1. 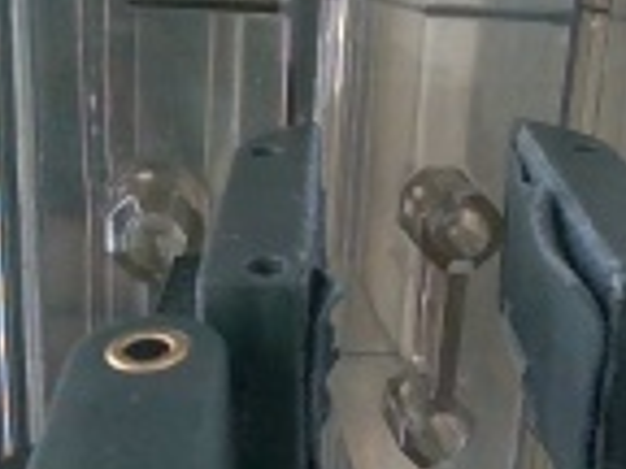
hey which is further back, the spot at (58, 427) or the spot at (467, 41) the spot at (467, 41)
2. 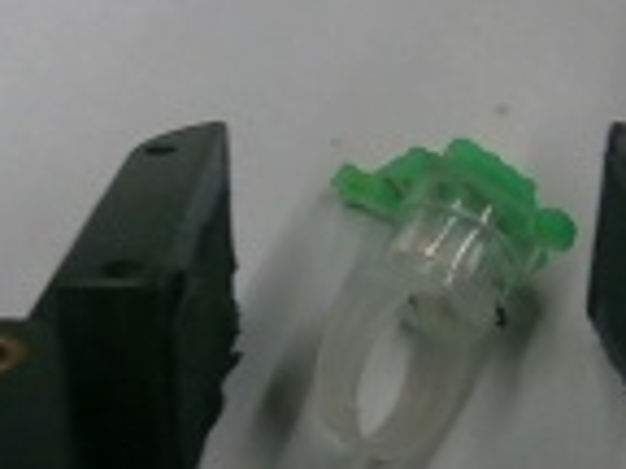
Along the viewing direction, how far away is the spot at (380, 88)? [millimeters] 127mm
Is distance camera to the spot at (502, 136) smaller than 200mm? yes
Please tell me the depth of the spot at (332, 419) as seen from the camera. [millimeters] 101mm
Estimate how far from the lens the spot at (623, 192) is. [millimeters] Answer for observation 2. 89mm
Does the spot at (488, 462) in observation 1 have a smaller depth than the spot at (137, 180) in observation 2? no
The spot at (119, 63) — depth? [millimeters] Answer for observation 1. 105mm
